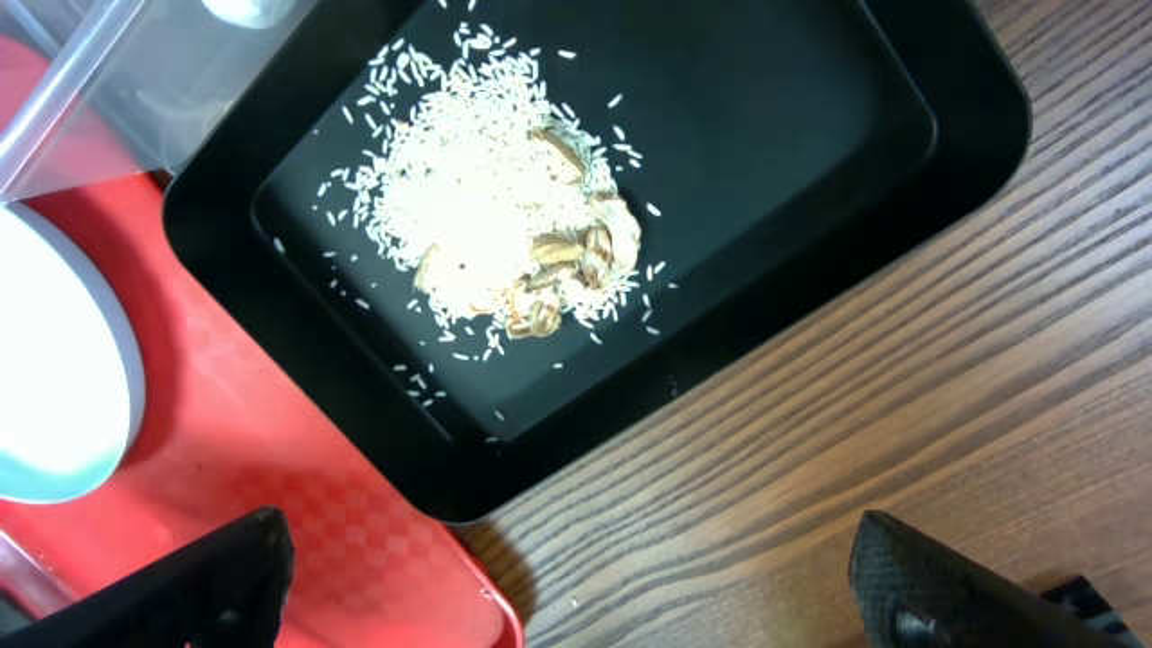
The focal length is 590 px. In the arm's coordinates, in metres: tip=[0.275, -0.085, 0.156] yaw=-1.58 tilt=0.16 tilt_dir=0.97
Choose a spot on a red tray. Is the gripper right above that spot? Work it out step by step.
Red tray: pixel (238, 449)
Going straight down, the gripper lands at: (625, 279)
Gap right in the picture ≈ -0.208 m
Gap up in the picture ≈ -0.107 m
Picture right, in the arm's axes = (cos(yaw), sin(yaw)) = (cos(-1.58), sin(-1.58)) = (-0.009, -1.000)
Picture up, in the arm's axes = (-sin(yaw), cos(yaw)) = (1.000, -0.009)
Move = gap right * picture right + gap up * picture up = -0.208 * (-0.009, -1.000) + (-0.107) * (1.000, -0.009) = (-0.105, 0.209) m
Goal = tip + move = (0.275, -0.085) + (-0.105, 0.209) = (0.170, 0.124) m
Length of the move = sqrt((-0.105)^2 + 0.209^2) = 0.234 m
Lined up (within 0.02 m)? 0.234 >= 0.02, so no
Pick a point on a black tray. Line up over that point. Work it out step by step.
Black tray: pixel (821, 116)
Going straight down, the gripper lands at: (625, 279)
Gap right in the picture ≈ 0.070 m
Gap up in the picture ≈ 0.066 m
Picture right, in the arm's axes = (cos(yaw), sin(yaw)) = (cos(-1.58), sin(-1.58)) = (-0.009, -1.000)
Picture up, in the arm's axes = (-sin(yaw), cos(yaw)) = (1.000, -0.009)
Move = gap right * picture right + gap up * picture up = 0.070 * (-0.009, -1.000) + 0.066 * (1.000, -0.009) = (0.065, -0.071) m
Goal = tip + move = (0.275, -0.085) + (0.065, -0.071) = (0.340, -0.156) m
Length of the move = sqrt(0.065^2 + (-0.071)^2) = 0.096 m
Lined up before moving (within 0.02 m)? 0.096 >= 0.02, so no
